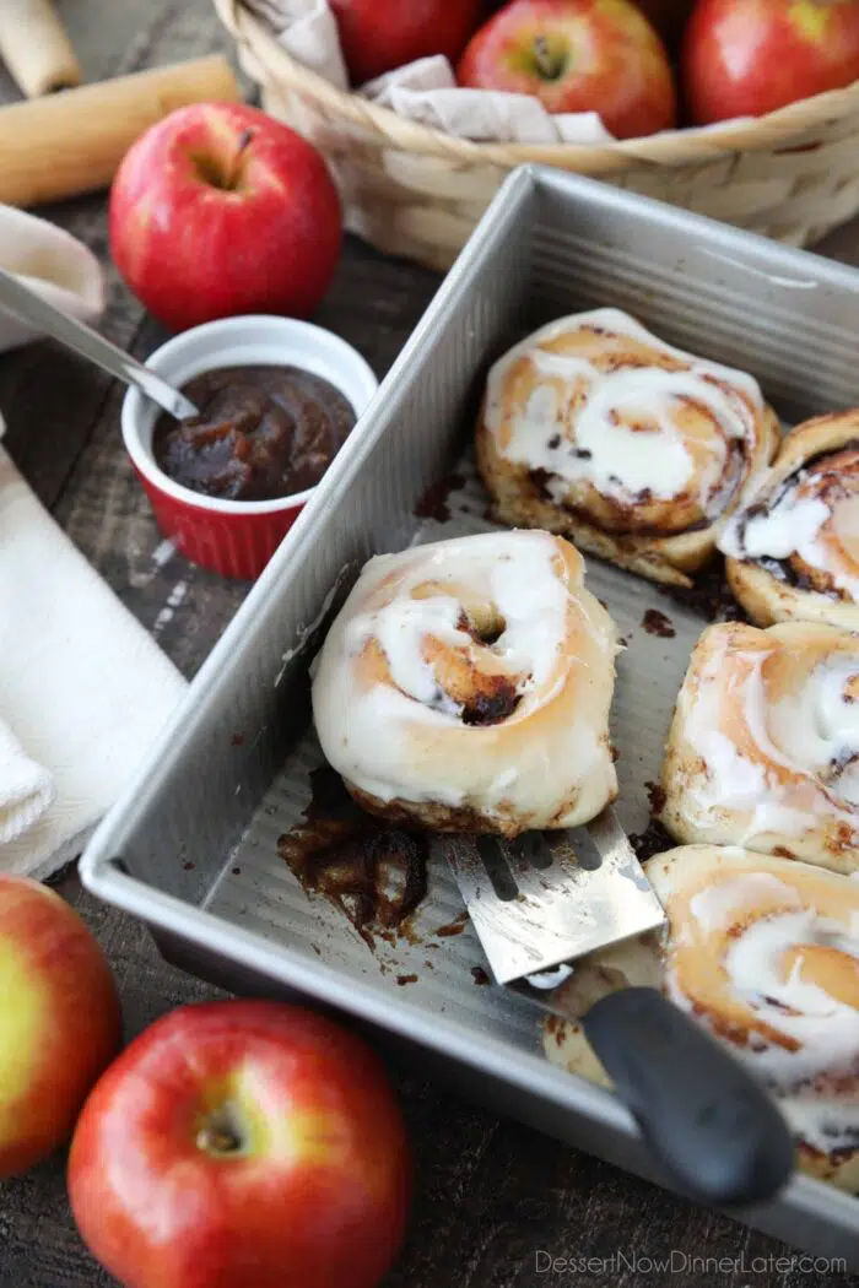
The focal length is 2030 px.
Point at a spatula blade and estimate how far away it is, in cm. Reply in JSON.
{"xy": [551, 896], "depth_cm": 62.8}
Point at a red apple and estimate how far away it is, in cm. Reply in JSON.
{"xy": [223, 216], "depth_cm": 73.3}
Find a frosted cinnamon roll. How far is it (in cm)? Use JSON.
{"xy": [473, 687], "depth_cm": 63.1}
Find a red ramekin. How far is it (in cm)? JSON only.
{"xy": [208, 514], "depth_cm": 69.2}
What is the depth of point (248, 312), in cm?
75.6
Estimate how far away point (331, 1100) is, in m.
0.573
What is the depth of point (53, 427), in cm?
77.1
